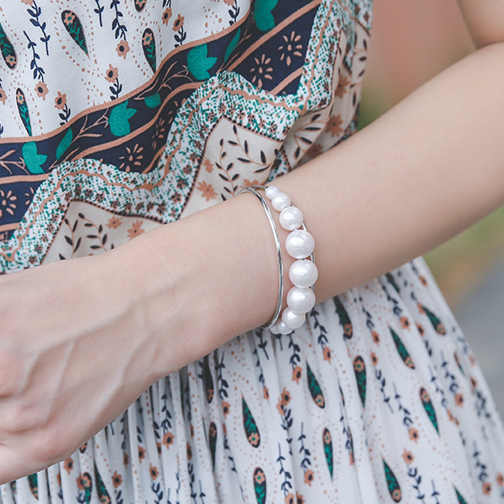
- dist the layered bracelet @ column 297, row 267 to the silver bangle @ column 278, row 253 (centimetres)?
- 1.0 centimetres.
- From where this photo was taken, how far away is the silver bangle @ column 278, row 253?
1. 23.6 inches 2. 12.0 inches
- 2
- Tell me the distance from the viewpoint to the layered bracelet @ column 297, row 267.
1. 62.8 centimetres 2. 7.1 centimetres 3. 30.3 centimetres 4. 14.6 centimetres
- 3
